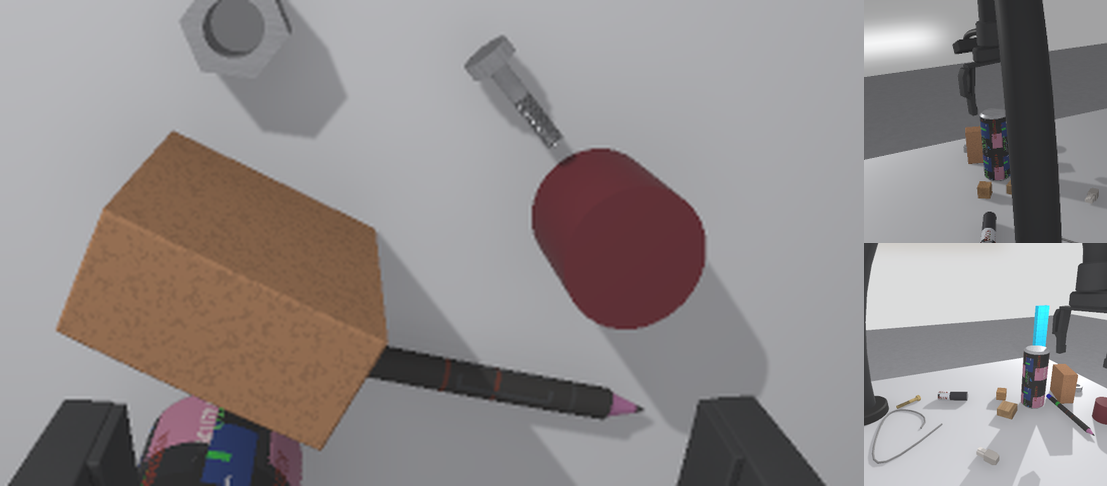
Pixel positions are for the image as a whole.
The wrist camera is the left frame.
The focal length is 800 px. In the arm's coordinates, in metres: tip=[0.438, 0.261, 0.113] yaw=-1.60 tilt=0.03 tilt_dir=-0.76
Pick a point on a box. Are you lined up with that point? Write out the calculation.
Box: at (233, 290)
Spot straight below the gripper: (385, 231)
Error right in the image ≈ -0.035 m
Error up in the image ≈ 0.014 m (measured parallel to the ground, though from here the point appears below the landing spot)
Image right, in the arm's axes = (cos(yaw), sin(yaw)) = (cos(-1.60), sin(-1.60)) = (-0.029, -1.000)
Image up, in the arm's axes = (-sin(yaw), cos(yaw)) = (1.000, -0.029)
Move = error right × image right + error up × image up = -0.035 × (-0.029, -1.000) + 0.014 × (1.000, -0.029) = (0.015, 0.035) m
Target = tip + move = (0.438, 0.261) + (0.015, 0.035) = (0.453, 0.296) m
Length of the move = √(0.015² + 0.035²) = 0.038 m
Lined up (within 0.02 m)? 0.038 ≥ 0.02, so no
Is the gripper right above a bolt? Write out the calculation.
Bolt: at (511, 87)
Spot straight below the gripper: (385, 231)
Error right in the image ≈ 0.034 m
Error up in the image ≈ 0.046 m
Image right, in the arm's axes = (cos(yaw), sin(yaw)) = (cos(-1.60), sin(-1.60)) = (-0.029, -1.000)
Image up, in the arm's axes = (-sin(yaw), cos(yaw)) = (1.000, -0.029)
Move = error right × image right + error up × image up = 0.034 × (-0.029, -1.000) + 0.046 × (1.000, -0.029) = (0.045, -0.035) m
Target = tip + move = (0.438, 0.261) + (0.045, -0.035) = (0.483, 0.226) m
Length of the move = √(0.045² + (-0.035)²) = 0.057 m
Lined up (within 0.02 m)? 0.057 ≥ 0.02, so no
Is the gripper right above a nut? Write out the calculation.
Nut: at (211, 47)
Spot straight below the gripper: (385, 231)
Error right in the image ≈ -0.047 m
Error up in the image ≈ 0.057 m
Image right, in the arm's axes = (cos(yaw), sin(yaw)) = (cos(-1.60), sin(-1.60)) = (-0.029, -1.000)
Image up, in the arm's axes = (-sin(yaw), cos(yaw)) = (1.000, -0.029)
Move = error right × image right + error up × image up = -0.047 × (-0.029, -1.000) + 0.057 × (1.000, -0.029) = (0.058, 0.045) m
Target = tip + move = (0.438, 0.261) + (0.058, 0.045) = (0.496, 0.306) m
Length of the move = √(0.058² + 0.045²) = 0.073 m
Lined up (within 0.02 m)? 0.073 ≥ 0.02, so no
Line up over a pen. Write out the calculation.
Pen: at (497, 384)
Spot straight below the gripper: (385, 231)
Error right in the image ≈ 0.036 m
Error up in the image ≈ -0.047 m
Image right, in the arm's axes = (cos(yaw), sin(yaw)) = (cos(-1.60), sin(-1.60)) = (-0.029, -1.000)
Image up, in the arm's axes = (-sin(yaw), cos(yaw)) = (1.000, -0.029)
Move = error right × image right + error up × image up = 0.036 × (-0.029, -1.000) + (-0.047) × (1.000, -0.029) = (-0.048, -0.035) m
Target = tip + move = (0.438, 0.261) + (-0.048, -0.035) = (0.390, 0.226) m
Length of the move = √((-0.048)² + (-0.035)²) = 0.059 m
Lined up to begin with (within 0.02 m)? 0.059 ≥ 0.02, so no
